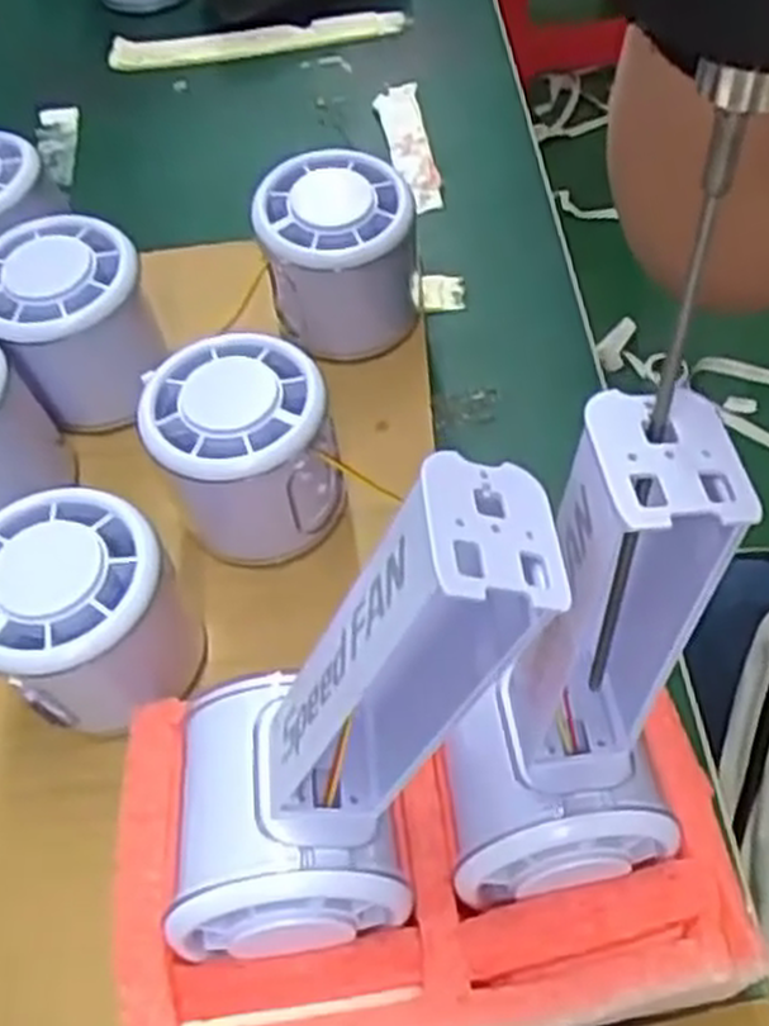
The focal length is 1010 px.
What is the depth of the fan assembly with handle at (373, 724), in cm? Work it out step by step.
Endpoints: (458, 452), (195, 962)
True span ~ 12.4 cm
Apparent span = sqrt((458 - 195)**2 + (962 - 452)**2) = 574 px
Depth = focal length * true span / apparent span = 1010 * 12.4 / 574 = 21.8 cm
